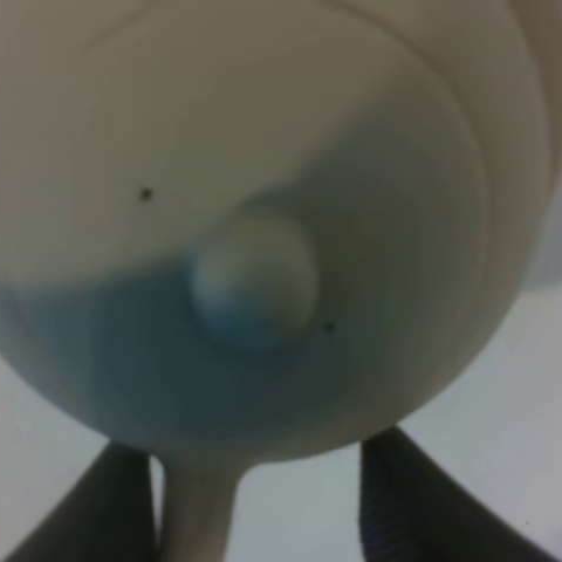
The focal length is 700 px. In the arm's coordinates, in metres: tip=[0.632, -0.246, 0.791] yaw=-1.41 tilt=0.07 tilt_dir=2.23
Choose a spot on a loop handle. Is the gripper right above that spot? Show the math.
Loop handle: pixel (197, 515)
Spot straight below the gripper: (255, 327)
Offset right in the image ≈ -0.008 m
Offset up in the image ≈ 0.002 m
Image right, in the arm's axes = (cos(yaw), sin(yaw)) = (cos(-1.41), sin(-1.41)) = (0.160, -0.987)
Image up, in the arm's axes = (-sin(yaw), cos(yaw)) = (0.987, 0.160)
Move = offset right × image right + offset up × image up = -0.008 × (0.160, -0.987) + 0.002 × (0.987, 0.160) = (0.001, 0.008) m
New position = tip + move = (0.632, -0.246) + (0.001, 0.008) = (0.633, -0.238) m
Distance to move = √(0.001² + 0.008²) = 0.008 m
Lined up (within 0.02 m)? 0.008 < 0.02, so yes
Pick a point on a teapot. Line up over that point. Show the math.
Teapot: pixel (226, 234)
Spot straight below the gripper: (255, 327)
Offset right in the image ≈ -0.003 m
Offset up in the image ≈ 0.050 m
Image right, in the arm's axes = (cos(yaw), sin(yaw)) = (cos(-1.41), sin(-1.41)) = (0.160, -0.987)
Image up, in the arm's axes = (-sin(yaw), cos(yaw)) = (0.987, 0.160)
Move = offset right × image right + offset up × image up = -0.003 × (0.160, -0.987) + 0.050 × (0.987, 0.160) = (0.049, 0.011) m
New position = tip + move = (0.632, -0.246) + (0.049, 0.011) = (0.681, -0.235) m
Distance to move = √(0.049² + 0.011²) = 0.050 m
Lined up before the move (within 0.02 m)? 0.050 ≥ 0.02, so no
